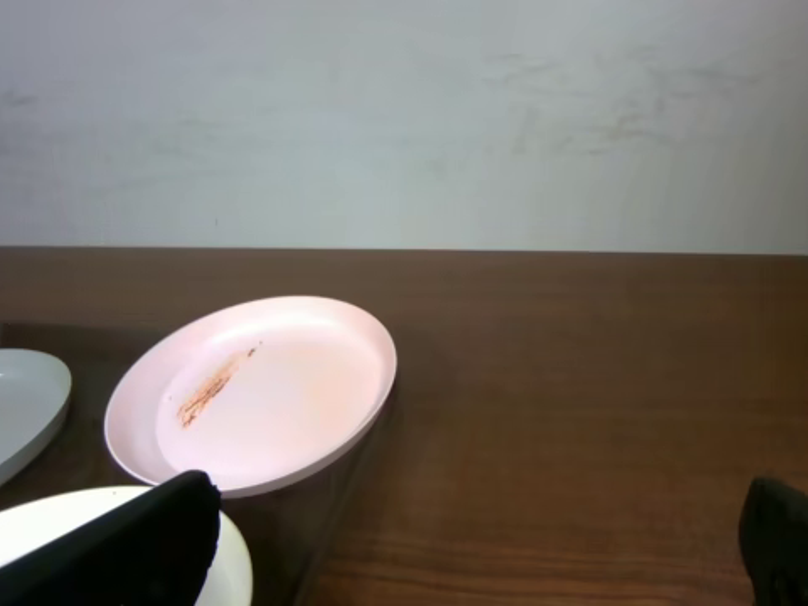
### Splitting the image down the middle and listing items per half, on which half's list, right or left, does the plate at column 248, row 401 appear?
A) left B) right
A)

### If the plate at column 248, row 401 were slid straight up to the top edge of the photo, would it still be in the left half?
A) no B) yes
B)

